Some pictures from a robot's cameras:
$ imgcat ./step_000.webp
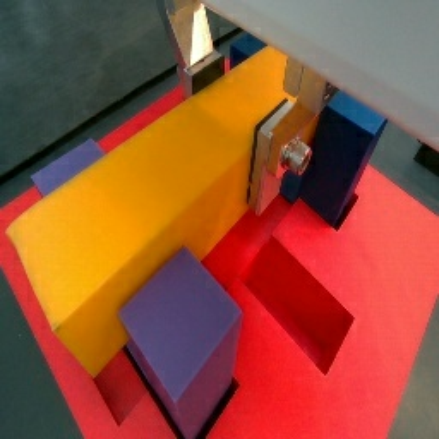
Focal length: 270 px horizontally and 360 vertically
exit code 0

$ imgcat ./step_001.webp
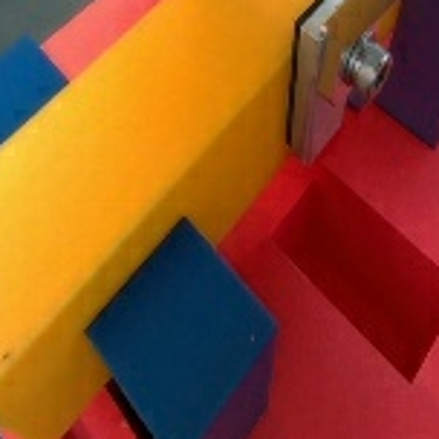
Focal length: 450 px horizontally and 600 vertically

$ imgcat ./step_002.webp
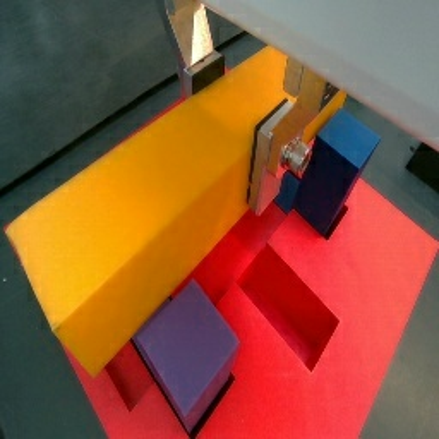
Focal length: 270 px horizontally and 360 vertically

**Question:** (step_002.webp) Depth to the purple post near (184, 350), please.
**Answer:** Around 107 mm.

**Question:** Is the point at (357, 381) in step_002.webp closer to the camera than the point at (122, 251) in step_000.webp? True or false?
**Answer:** False.

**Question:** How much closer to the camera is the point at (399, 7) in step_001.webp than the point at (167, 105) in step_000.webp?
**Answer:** 76 mm.

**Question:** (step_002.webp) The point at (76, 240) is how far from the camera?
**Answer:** Around 87 mm.

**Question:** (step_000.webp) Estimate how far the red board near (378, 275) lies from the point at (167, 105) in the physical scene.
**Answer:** Around 188 mm.

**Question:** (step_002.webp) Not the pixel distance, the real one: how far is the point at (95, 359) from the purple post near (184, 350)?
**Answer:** Around 33 mm.

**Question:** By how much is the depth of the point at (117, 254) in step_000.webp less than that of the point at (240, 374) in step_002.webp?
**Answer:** 71 mm.

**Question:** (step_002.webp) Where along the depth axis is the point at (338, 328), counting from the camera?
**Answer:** Around 171 mm.

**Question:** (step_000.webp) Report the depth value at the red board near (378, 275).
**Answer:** Around 168 mm.

